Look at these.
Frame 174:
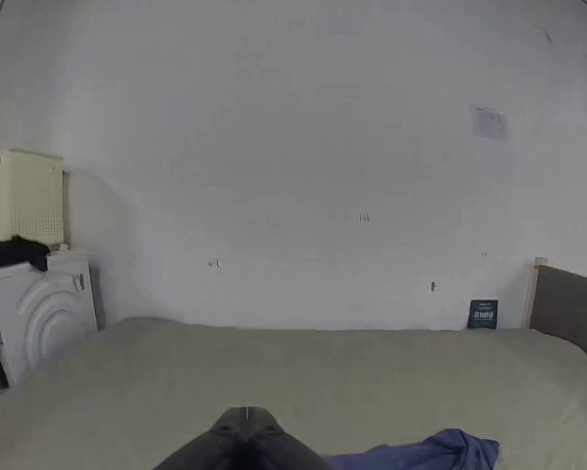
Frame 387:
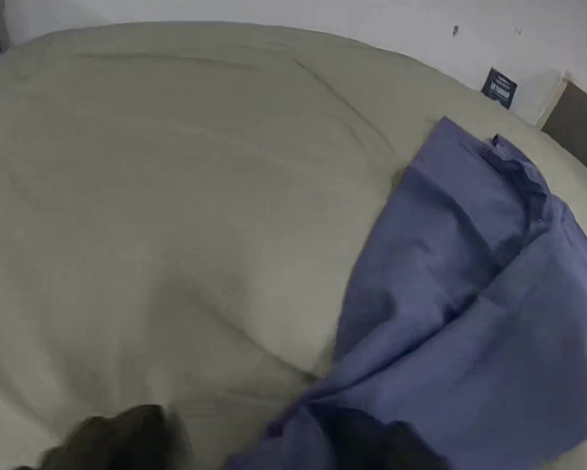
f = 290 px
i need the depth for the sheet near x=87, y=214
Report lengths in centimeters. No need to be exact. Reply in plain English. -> I'd say 14 cm.
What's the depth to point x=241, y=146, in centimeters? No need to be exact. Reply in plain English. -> It's roughly 21 cm from the lens.
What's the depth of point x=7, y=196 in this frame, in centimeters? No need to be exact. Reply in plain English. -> 14 cm from the camera.
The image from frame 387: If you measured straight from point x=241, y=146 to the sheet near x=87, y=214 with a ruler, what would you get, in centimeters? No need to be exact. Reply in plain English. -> Close to 12 cm.
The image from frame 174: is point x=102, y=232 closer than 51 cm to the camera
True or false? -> false
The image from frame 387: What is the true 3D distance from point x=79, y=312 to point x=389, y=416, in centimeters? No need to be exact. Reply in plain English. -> Estimated: 16 cm.
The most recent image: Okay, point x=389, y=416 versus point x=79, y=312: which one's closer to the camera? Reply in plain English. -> The nearer one is point x=79, y=312.
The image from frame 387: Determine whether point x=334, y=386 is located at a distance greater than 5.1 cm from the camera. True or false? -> true
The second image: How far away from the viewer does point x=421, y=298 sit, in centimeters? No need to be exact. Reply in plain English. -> Somewhere near 16 cm.
